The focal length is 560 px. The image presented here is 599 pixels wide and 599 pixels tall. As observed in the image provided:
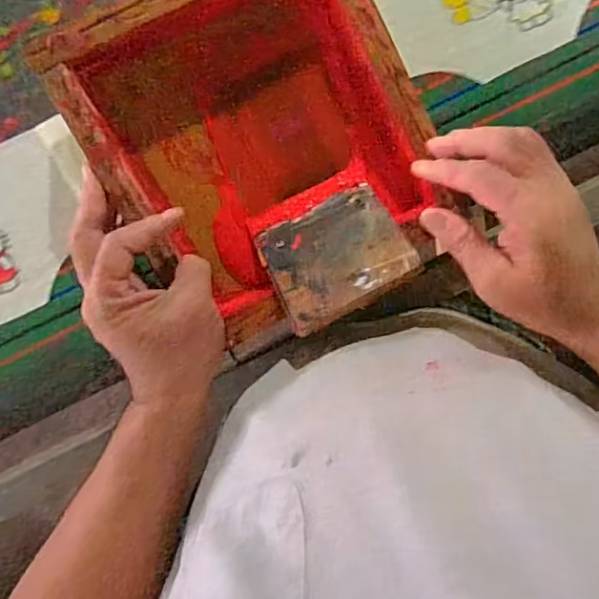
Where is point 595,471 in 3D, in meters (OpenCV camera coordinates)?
(0.159, 0.091, 0.300)

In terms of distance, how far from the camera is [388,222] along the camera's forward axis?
409 mm

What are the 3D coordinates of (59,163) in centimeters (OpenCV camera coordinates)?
(-19.2, -11.1, 45.9)

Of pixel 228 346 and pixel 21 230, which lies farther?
pixel 21 230

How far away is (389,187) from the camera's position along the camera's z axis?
1.433ft

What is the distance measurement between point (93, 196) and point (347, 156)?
0.627 feet

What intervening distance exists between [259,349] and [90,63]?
0.235 meters

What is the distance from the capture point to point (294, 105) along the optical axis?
42.5 cm

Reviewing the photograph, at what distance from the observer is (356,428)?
1.117 feet

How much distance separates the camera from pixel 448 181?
0.353 m

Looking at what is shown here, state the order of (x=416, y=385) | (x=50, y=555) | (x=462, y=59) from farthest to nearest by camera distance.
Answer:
(x=462, y=59), (x=50, y=555), (x=416, y=385)

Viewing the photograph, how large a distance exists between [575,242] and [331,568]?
0.231 metres

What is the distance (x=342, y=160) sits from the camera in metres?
0.438

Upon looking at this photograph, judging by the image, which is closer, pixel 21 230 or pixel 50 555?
pixel 50 555

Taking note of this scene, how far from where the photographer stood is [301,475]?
0.333 meters

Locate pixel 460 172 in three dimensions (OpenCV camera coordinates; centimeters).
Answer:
(10.4, -8.2, 35.0)

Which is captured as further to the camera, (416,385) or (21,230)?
(21,230)

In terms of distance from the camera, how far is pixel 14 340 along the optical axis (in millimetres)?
501

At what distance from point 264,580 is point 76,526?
0.551ft

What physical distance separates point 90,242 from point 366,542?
0.267m

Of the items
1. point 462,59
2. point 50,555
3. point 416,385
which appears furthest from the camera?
point 462,59

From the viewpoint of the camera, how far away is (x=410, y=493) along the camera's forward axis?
0.291 m

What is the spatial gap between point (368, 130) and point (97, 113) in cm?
19.8
